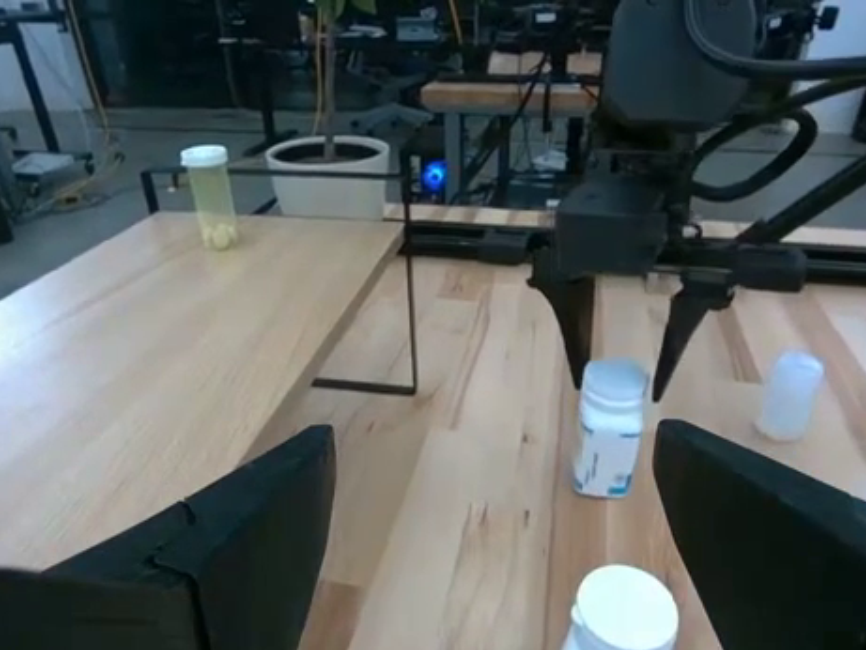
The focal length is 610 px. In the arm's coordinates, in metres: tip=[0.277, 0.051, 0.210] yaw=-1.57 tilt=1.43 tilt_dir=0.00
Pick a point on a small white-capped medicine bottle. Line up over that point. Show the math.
Small white-capped medicine bottle: pixel (613, 376)
Spot straight below the gripper: below the picture
Offset right in the picture ~ 0.099 m
Offset up in the picture ~ 0.241 m
Picture right, in the arm's axes = (cos(yaw), sin(yaw)) = (cos(-1.57), sin(-1.57)) = (0.001, -1.000)
Picture up, in the arm's axes = (-sin(yaw), cos(yaw)) = (1.000, 0.001)
Move = offset right * picture right + offset up * picture up = 0.099 * (0.001, -1.000) + 0.241 * (1.000, 0.001) = (0.241, -0.099) m
New position = tip + move = (0.277, 0.051) + (0.241, -0.099) = (0.518, -0.048) m
Distance to move = sqrt(0.241**2 + (-0.099)**2) = 0.261 m
Lined up before the move (within 0.02 m)? 0.261 >= 0.02, so no
